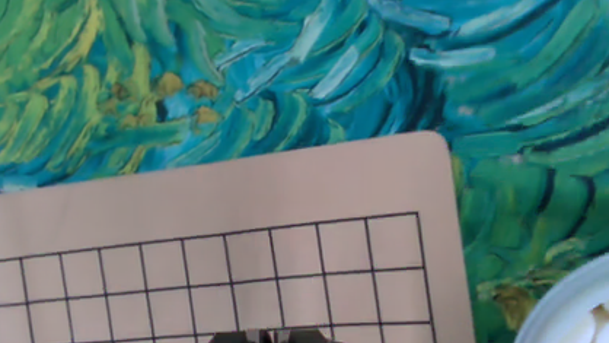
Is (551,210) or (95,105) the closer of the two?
(551,210)

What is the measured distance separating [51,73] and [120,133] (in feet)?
0.158

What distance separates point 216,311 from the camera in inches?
12.40

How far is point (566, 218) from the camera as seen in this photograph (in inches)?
10.79

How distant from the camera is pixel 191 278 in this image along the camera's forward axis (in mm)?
317

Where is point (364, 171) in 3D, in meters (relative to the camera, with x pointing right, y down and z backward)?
(0.027, 0.000, -0.293)

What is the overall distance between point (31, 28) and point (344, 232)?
0.189 m

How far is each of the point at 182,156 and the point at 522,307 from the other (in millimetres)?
166

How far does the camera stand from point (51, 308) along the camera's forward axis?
1.105 feet

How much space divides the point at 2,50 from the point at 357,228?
0.204 m

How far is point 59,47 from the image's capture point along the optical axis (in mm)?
326

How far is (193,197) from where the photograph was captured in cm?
31.4

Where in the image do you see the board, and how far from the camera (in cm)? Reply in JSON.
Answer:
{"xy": [19, 218], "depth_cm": 33.8}

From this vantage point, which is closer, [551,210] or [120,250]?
[551,210]

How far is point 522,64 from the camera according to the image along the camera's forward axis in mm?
275

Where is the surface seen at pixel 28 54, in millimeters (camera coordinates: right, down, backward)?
(-141, -59, -331)

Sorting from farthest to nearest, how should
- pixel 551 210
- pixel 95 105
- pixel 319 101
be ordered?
pixel 95 105, pixel 319 101, pixel 551 210

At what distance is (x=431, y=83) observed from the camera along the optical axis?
28.4 cm
